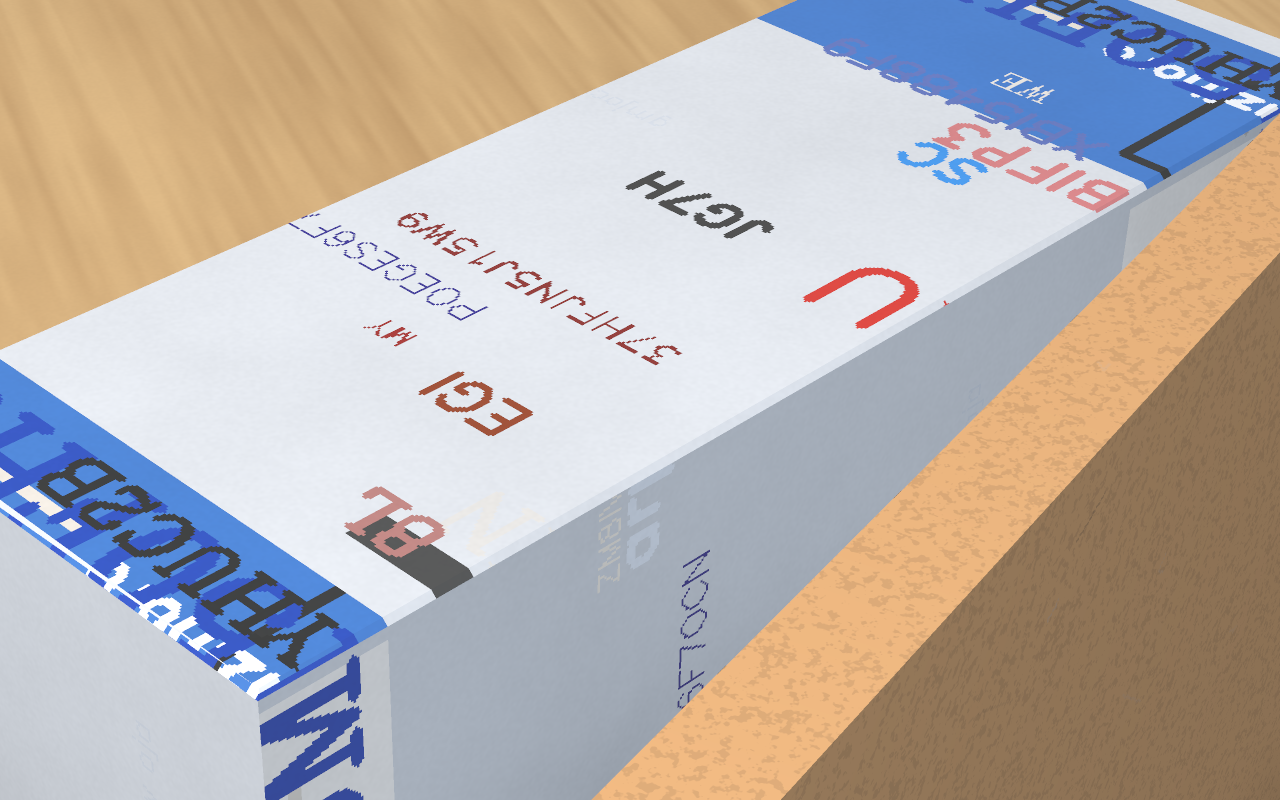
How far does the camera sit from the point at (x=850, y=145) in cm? 37.0
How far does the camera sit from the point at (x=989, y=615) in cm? 20.4
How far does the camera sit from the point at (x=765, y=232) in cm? 34.9
